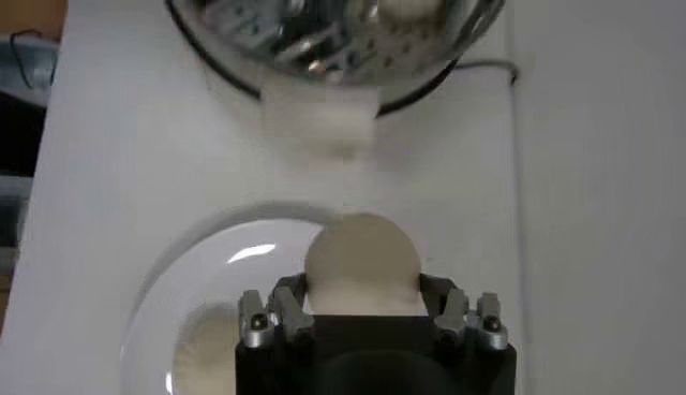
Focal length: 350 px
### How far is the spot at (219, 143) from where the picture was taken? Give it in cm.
45.8

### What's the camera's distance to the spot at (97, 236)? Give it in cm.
41.0

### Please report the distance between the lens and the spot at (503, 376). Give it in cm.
13.7

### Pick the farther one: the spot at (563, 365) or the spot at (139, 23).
spot at (139, 23)

